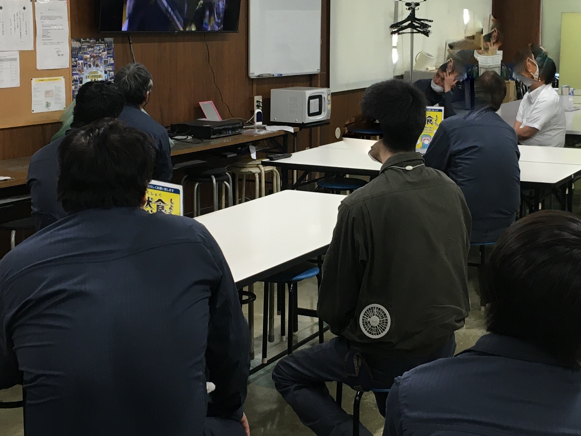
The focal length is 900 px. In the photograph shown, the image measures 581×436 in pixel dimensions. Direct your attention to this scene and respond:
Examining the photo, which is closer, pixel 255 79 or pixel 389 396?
pixel 389 396

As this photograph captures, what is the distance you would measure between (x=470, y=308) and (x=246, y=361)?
269 centimetres

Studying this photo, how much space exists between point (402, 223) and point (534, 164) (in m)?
3.27

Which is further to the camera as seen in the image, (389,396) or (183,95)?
(183,95)

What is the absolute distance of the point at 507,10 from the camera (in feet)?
39.0

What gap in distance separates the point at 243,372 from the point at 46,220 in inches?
66.0

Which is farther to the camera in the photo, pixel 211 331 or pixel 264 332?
pixel 264 332

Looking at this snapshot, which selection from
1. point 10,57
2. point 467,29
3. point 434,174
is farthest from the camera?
point 467,29

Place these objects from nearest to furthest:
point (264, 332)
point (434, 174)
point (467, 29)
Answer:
point (434, 174) → point (264, 332) → point (467, 29)

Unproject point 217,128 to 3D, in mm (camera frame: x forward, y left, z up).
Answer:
(6431, 518, 642)

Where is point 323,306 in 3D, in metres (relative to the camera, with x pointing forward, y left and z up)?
(2.74, -0.10, -0.26)

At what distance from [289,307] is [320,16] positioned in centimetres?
478

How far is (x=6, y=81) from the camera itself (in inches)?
209

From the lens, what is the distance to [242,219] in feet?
12.7

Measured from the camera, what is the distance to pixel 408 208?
2.63 m

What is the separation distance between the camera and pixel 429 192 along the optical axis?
8.82 ft

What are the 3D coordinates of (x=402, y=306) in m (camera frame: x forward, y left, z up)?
(2.65, -0.33, -0.26)

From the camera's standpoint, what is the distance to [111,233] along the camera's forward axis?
1.96 m

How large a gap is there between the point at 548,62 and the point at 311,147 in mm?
2212

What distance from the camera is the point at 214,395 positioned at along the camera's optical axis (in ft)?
7.66

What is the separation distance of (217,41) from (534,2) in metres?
6.17

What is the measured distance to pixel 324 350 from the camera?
9.44ft

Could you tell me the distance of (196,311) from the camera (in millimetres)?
2015
